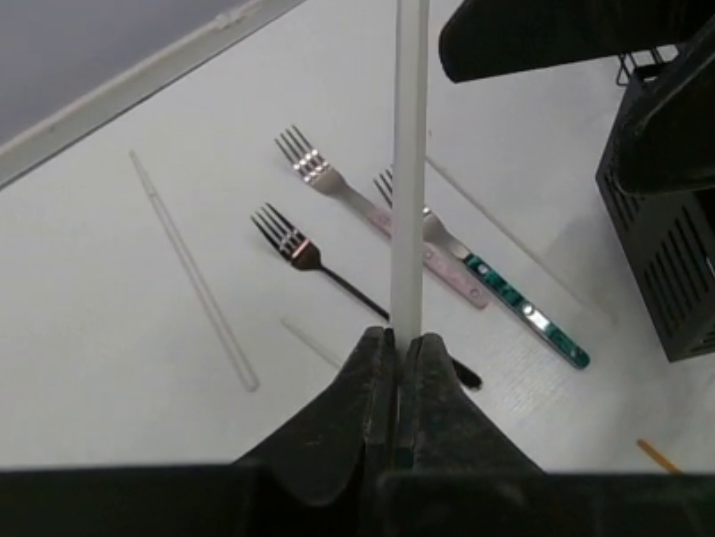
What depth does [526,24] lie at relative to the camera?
0.582ft

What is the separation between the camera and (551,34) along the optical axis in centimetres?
18.1

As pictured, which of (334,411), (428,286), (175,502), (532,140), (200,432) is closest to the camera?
(175,502)

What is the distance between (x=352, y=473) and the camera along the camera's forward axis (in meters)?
0.072

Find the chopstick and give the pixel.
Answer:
(410, 90)

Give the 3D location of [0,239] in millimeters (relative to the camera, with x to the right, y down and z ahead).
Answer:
(-270, -22, 560)

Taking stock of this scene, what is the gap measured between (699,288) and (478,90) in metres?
0.293

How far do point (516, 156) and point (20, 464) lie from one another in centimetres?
42.9

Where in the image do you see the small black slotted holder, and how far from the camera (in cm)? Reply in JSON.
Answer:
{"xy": [705, 268], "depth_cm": 37.7}

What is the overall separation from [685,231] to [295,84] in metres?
0.366

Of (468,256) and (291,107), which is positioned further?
(291,107)

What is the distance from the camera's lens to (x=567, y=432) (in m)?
0.472

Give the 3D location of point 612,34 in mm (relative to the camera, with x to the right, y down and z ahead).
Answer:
(71, -65, 186)

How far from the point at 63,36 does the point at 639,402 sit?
20.82 inches

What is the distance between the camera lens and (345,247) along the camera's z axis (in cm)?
54.5

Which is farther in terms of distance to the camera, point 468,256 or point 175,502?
point 468,256

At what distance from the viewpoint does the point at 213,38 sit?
661 mm

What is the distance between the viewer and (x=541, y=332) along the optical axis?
0.502 metres

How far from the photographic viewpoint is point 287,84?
62.0 centimetres
